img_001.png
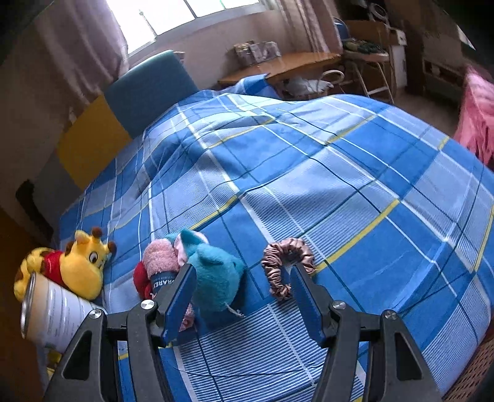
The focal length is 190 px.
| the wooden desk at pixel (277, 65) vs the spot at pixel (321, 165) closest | spot at pixel (321, 165) |
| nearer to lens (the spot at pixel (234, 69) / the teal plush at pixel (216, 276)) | teal plush at pixel (216, 276) |
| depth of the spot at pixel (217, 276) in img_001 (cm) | 16.2 |
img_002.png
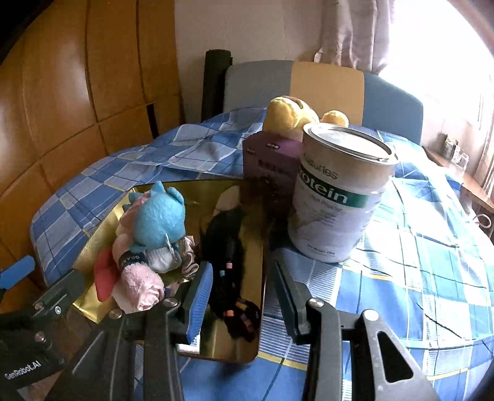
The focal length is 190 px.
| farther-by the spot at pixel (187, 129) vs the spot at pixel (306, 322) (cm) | 65.4 |
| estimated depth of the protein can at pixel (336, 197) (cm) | 18.4 |
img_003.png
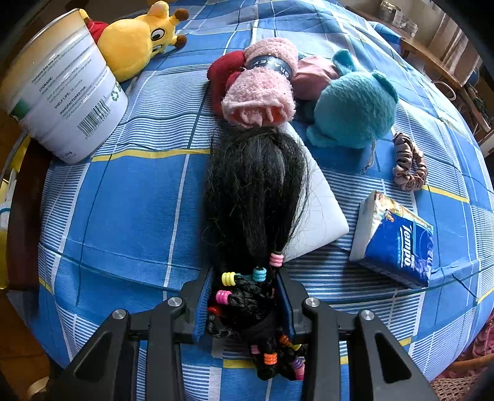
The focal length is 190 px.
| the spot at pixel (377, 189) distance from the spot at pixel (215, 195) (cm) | 13.4 |
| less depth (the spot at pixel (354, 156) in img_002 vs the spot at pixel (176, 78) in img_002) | spot at pixel (354, 156) in img_002 |
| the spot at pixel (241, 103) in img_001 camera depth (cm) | 52.3 |
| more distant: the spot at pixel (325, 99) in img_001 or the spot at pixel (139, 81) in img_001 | spot at pixel (139, 81) in img_001 |
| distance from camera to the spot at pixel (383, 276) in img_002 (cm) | 21.7 |
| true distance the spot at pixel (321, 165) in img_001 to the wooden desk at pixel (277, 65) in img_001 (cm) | 78.8 |
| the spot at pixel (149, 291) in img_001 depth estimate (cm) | 21.4 |
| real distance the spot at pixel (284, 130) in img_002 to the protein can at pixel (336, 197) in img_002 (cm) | 14.2 |
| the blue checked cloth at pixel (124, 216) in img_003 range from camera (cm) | 13.3 |
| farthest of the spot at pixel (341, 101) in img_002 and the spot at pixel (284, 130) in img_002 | spot at pixel (341, 101) in img_002 |
